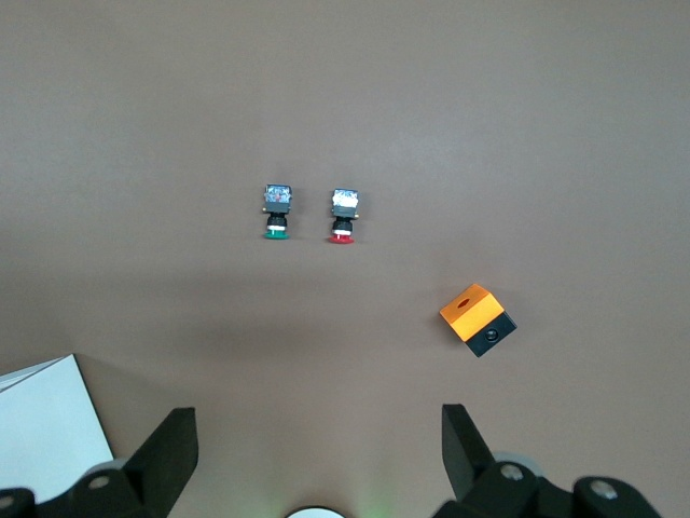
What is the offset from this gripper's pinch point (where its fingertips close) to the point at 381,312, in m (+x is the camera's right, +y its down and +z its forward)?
(0.064, 0.021, 0.493)

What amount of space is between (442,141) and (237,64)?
1.055 ft

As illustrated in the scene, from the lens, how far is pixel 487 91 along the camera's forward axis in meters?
0.608

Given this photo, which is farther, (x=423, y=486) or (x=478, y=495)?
(x=423, y=486)

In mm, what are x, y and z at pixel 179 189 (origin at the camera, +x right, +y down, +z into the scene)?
(-255, -108, 632)

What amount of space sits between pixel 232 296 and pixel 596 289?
572mm

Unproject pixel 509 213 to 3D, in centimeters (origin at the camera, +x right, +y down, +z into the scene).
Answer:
(24.6, -7.2, 63.4)

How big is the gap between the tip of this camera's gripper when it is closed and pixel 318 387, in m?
0.534

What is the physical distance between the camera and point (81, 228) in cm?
64.2

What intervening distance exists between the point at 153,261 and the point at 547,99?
0.643 meters

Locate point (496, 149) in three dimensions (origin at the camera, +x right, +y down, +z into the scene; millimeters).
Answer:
(222, -166, 620)

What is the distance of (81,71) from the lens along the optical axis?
0.609m

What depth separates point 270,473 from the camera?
0.698 meters

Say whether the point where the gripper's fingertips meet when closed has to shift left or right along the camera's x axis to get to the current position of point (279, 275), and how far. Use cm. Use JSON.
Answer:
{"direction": "left", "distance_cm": 9.4}

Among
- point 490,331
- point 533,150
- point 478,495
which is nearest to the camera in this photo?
point 478,495

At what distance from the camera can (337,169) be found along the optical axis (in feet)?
2.057

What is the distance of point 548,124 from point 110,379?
31.22 inches

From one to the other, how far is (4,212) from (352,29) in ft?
1.957

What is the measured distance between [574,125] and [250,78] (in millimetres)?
483

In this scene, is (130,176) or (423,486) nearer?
(130,176)

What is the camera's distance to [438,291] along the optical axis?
0.652 m

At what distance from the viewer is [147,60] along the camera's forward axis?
1.988ft

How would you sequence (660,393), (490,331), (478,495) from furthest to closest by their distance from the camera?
1. (660,393)
2. (490,331)
3. (478,495)

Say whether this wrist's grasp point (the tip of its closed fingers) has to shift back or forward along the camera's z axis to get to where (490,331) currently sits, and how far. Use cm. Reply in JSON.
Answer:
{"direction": "forward", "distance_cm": 41.6}

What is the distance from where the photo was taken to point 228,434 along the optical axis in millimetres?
689

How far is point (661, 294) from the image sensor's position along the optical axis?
2.130 feet

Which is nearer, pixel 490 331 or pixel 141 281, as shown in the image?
pixel 490 331
